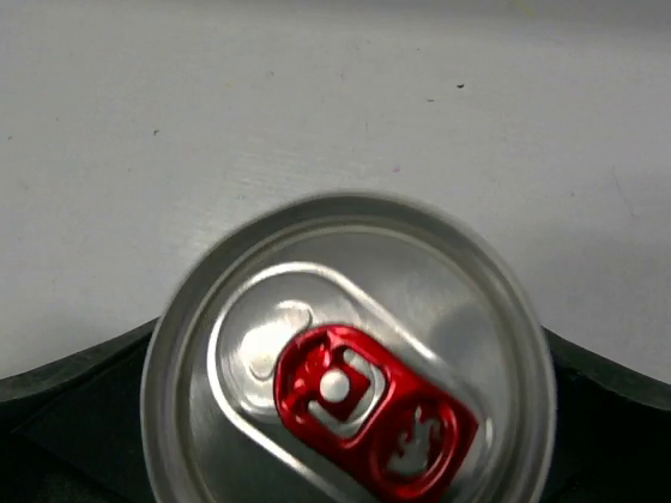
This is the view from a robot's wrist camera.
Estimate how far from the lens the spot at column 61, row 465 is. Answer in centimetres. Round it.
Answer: 8 cm from the camera.
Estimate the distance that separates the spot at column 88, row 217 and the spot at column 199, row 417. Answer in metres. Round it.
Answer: It comes to 0.19 m.
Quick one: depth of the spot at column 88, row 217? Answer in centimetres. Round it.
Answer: Estimated at 24 cm.
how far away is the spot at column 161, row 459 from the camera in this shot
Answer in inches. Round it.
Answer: Its depth is about 3 in.
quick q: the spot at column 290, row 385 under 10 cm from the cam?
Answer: Yep.
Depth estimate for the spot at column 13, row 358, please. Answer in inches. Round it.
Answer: Approximately 9 in.
